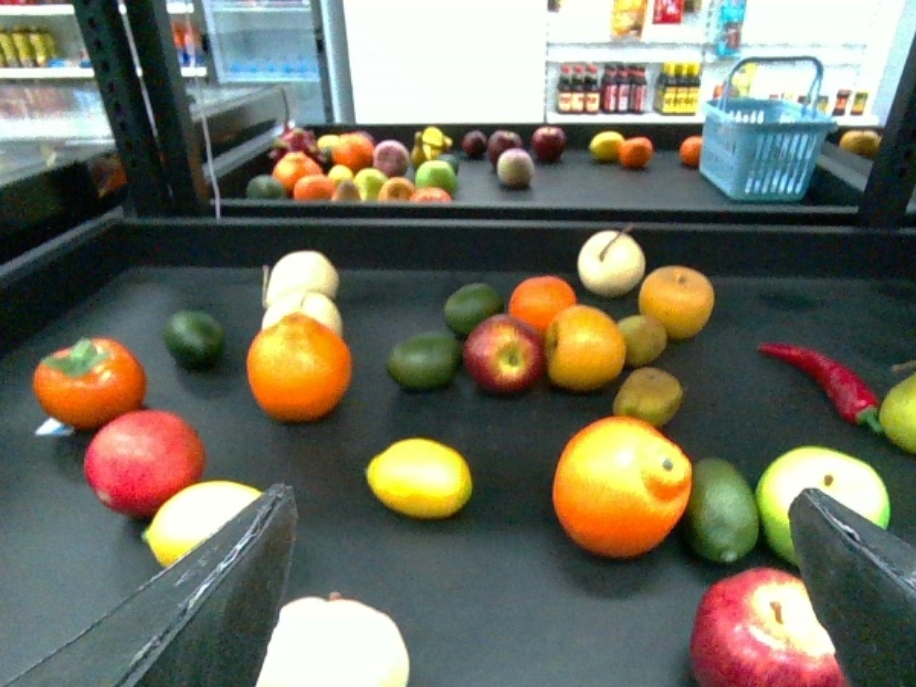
How far should I advance the hand so its fingertips are level with the red apple located at (765, 657)? In cm, please. Tell me briefly.

12 cm more.

I need to line up with the red apple located at (765, 657). How far sideways? In cm, please. Tell me briefly.

Estimate: 13 cm right.

left/right distance from the fingertips to the big orange located at (622, 486)
In cm, please. Tell me briefly.

Maybe 8 cm right.

How much more forward travel do the fingers need to be level with the big orange located at (622, 486)? In cm, please. Tell me briefly.

Looks like 24 cm.

wrist cam: the red apple located at (765, 657) above or below the jaws' center line, how far
In cm, please. Tell me briefly.

Target offset 21 cm down.

